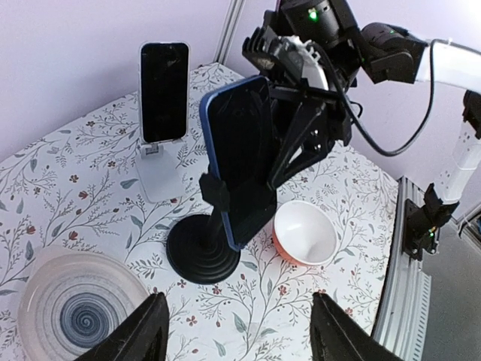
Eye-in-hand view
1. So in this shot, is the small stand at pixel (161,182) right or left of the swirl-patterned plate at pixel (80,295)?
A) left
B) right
B
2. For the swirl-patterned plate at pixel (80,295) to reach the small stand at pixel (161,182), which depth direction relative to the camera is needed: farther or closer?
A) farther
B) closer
A
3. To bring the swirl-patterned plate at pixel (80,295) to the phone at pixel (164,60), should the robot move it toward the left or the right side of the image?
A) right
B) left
A
